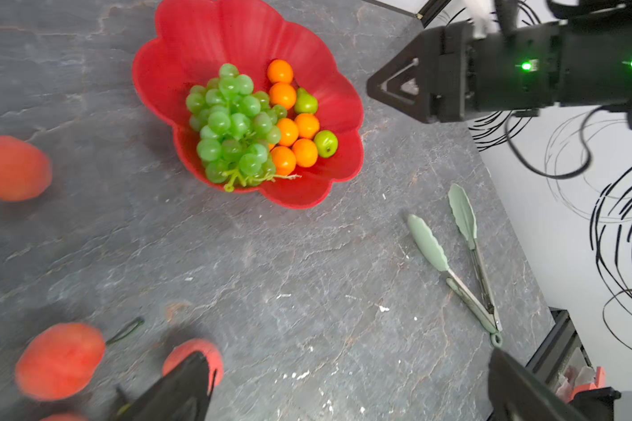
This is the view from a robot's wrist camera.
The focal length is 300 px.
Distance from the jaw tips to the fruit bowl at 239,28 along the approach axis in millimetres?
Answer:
348 millimeters
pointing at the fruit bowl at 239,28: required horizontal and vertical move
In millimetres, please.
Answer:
Left 129 millimeters, up 91 millimeters
